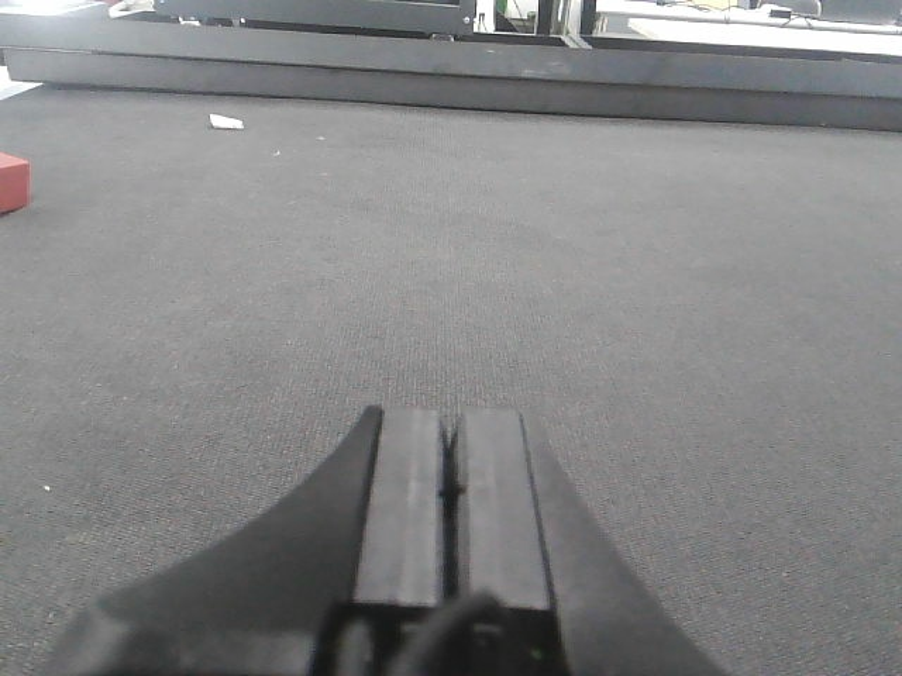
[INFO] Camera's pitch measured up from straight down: 59°
